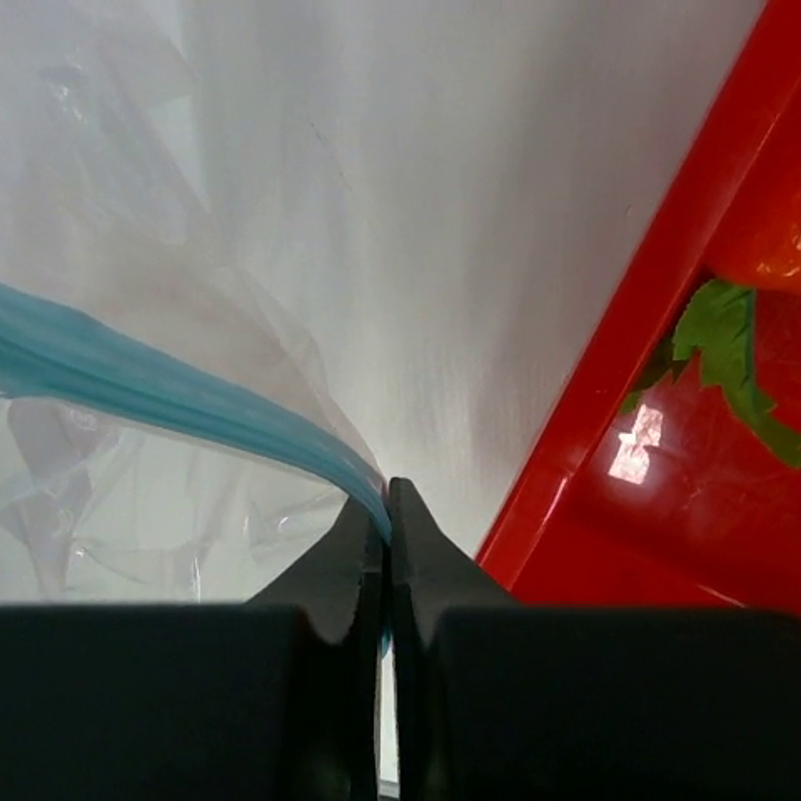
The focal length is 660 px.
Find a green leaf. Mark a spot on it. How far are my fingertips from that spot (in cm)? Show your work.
Where the fingertips would meet: pixel (386, 493), depth ≈ 14.9 cm
Green leaf: pixel (715, 329), depth ≈ 18.5 cm
Forward = object depth - fingertip depth = 18.5 - 14.9 = 3.6 cm
Right of the fingertips ≈ 9.3 cm
Down from the fingertips ≈ -4.2 cm
Distance = √(forward² + right² + down²) = √(3.6² + 9.3² + (-4.2)²) = 10.8 cm
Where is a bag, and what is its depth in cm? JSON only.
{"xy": [92, 287], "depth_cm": 27.4}
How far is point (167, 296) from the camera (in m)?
0.268
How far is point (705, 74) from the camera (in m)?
0.193
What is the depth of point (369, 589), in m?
0.086
